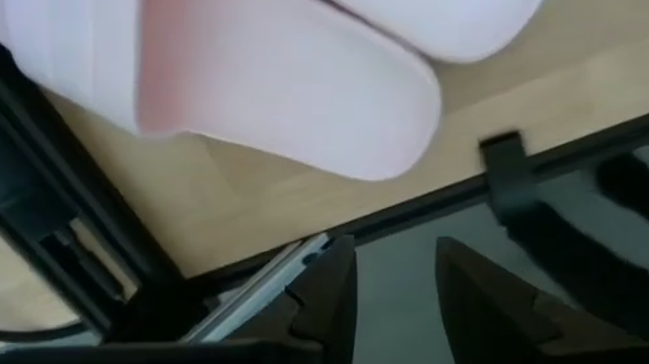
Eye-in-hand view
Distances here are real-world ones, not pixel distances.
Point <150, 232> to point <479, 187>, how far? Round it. 21 cm
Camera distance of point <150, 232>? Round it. 29 cm
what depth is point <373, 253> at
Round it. 28 cm
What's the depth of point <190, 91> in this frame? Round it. 22 cm
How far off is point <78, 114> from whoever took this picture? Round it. 25 cm
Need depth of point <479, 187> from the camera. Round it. 25 cm
